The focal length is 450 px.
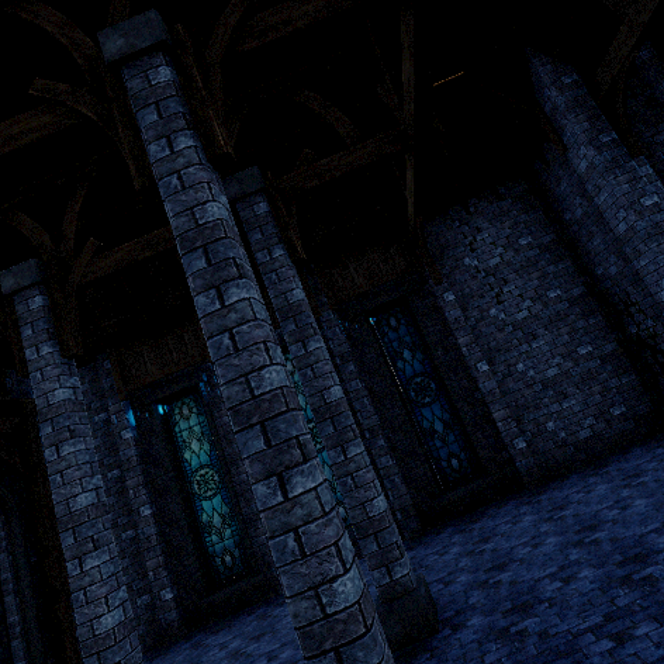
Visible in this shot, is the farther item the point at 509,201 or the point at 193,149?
the point at 509,201

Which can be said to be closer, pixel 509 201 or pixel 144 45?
pixel 144 45

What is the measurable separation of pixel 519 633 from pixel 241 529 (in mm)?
7819

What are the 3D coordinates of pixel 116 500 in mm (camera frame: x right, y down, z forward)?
(-5321, 4118, 12070)

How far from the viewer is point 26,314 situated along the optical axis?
7.77m

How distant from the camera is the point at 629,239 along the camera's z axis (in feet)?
26.6

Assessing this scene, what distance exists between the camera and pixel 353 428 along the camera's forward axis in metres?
6.64

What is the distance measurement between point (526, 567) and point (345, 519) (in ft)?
18.4

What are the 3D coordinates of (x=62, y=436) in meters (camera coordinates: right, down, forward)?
(-4.02, 1.53, 7.29)

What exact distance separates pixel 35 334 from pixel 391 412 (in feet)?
24.7

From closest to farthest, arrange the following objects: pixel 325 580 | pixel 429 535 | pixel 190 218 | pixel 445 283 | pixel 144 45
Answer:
pixel 325 580 < pixel 190 218 < pixel 144 45 < pixel 429 535 < pixel 445 283

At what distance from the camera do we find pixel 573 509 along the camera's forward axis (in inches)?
309

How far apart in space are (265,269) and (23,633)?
860cm

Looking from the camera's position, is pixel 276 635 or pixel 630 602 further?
pixel 276 635

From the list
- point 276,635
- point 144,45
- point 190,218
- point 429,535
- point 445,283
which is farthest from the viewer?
point 445,283

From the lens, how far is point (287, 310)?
7.05m

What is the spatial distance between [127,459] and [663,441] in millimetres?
12601

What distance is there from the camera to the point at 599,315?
1062 centimetres

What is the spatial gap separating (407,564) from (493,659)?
1.56 meters

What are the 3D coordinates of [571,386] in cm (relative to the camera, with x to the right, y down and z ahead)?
(578, 127, 1049)

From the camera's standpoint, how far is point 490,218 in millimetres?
11525

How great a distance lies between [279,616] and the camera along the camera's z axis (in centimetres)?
949

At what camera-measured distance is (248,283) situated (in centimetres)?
401
